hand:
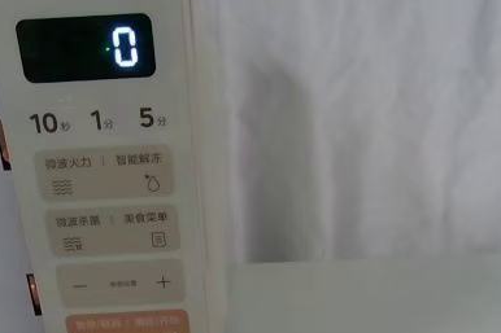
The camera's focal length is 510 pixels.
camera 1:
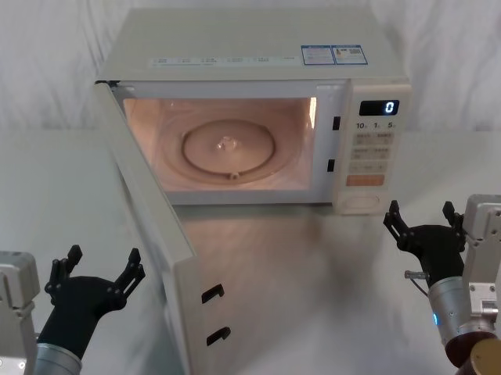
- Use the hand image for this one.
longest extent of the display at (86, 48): 5.3 centimeters
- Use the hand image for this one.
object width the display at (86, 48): 2.4 centimeters
